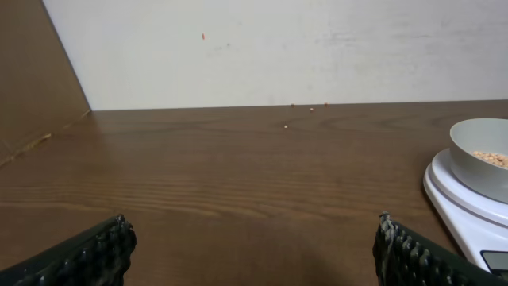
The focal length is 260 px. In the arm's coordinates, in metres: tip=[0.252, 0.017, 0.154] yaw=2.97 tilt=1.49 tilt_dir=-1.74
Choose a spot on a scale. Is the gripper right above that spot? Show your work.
Scale: at (473, 214)
Going straight down, the gripper lands: below the image
Error right in the image ≈ 0.214 m
Error up in the image ≈ 0.125 m
Image right, in the arm's axes = (cos(yaw), sin(yaw)) = (cos(2.97), sin(2.97)) = (-0.985, 0.171)
Image up, in the arm's axes = (-sin(yaw), cos(yaw)) = (-0.171, -0.985)
Move = error right × image right + error up × image up = 0.214 × (-0.985, 0.171) + 0.125 × (-0.171, -0.985) = (-0.232, -0.087) m
New position = tip + move = (0.252, 0.017) + (-0.232, -0.087) = (0.020, -0.070) m
Length of the move = √((-0.232)² + (-0.087)²) = 0.248 m
Lined up (within 0.02 m)? 0.248 ≥ 0.02, so no
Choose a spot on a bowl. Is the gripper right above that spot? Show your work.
Bowl: at (479, 134)
Going straight down, the gripper lands: below the image
Error right in the image ≈ 0.269 m
Error up in the image ≈ 0.213 m
Image right, in the arm's axes = (cos(yaw), sin(yaw)) = (cos(2.97), sin(2.97)) = (-0.985, 0.171)
Image up, in the arm's axes = (-sin(yaw), cos(yaw)) = (-0.171, -0.985)
Move = error right × image right + error up × image up = 0.269 × (-0.985, 0.171) + 0.213 × (-0.171, -0.985) = (-0.301, -0.164) m
New position = tip + move = (0.252, 0.017) + (-0.301, -0.164) = (-0.049, -0.147) m
Length of the move = √((-0.301)² + (-0.164)²) = 0.343 m
Lined up (within 0.02 m)? 0.343 ≥ 0.02, so no
